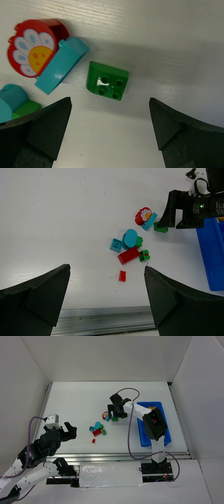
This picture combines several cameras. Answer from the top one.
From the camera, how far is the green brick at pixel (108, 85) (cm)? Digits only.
15.2
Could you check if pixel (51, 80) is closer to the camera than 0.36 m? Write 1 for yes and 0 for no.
1
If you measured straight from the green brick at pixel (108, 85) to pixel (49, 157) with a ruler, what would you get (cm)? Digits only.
8.4
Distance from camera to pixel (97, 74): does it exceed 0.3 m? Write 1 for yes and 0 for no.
0
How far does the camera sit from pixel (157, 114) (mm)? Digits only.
121
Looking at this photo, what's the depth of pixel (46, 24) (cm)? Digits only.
12.1
